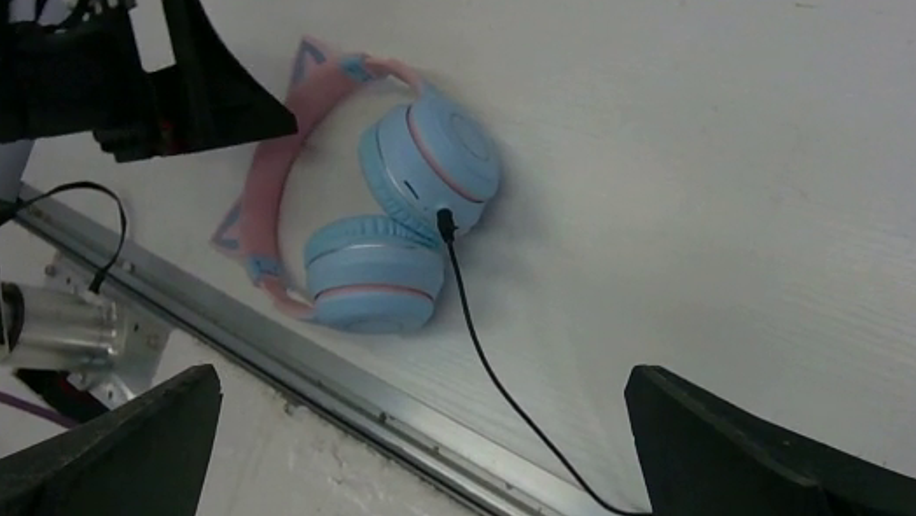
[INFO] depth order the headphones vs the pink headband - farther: pink headband
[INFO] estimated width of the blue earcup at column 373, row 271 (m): 0.076
